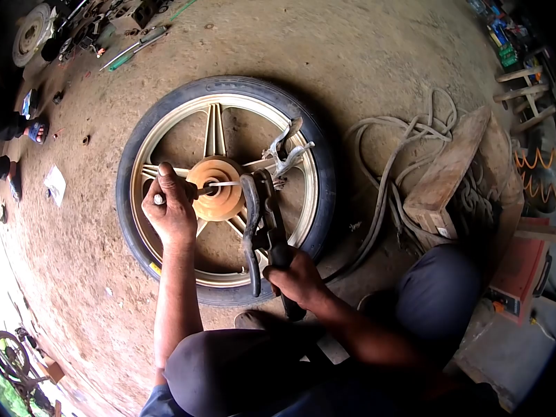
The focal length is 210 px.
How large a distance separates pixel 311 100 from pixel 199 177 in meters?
0.362

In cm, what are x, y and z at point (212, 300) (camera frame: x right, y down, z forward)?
(-15.6, 22.7, 47.3)

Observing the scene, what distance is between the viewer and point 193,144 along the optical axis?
0.532 m

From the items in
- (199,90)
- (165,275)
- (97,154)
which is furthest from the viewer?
(97,154)

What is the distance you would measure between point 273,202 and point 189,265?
6.41 inches

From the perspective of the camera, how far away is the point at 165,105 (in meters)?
0.450

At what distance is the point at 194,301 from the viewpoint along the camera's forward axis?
30.5 centimetres

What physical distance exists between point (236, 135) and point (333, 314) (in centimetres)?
46.9

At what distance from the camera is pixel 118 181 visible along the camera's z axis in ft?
1.485

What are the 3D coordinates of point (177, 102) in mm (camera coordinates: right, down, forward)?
(-253, -272, 455)

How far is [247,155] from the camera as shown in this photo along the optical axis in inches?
20.95

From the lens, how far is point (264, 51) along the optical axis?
52.3cm

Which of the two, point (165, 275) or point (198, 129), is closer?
point (165, 275)

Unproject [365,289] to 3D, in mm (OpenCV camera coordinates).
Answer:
(266, 244, 576)

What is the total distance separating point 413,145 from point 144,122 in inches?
31.18

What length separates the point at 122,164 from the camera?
45.4 centimetres

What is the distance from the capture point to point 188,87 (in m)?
0.449

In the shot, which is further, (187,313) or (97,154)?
(97,154)

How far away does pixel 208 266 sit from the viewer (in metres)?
0.547

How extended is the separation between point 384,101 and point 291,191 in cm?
42.3

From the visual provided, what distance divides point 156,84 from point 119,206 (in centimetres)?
40.1

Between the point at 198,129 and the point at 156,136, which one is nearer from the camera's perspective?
the point at 156,136

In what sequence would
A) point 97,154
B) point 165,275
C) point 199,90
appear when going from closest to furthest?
point 165,275, point 199,90, point 97,154
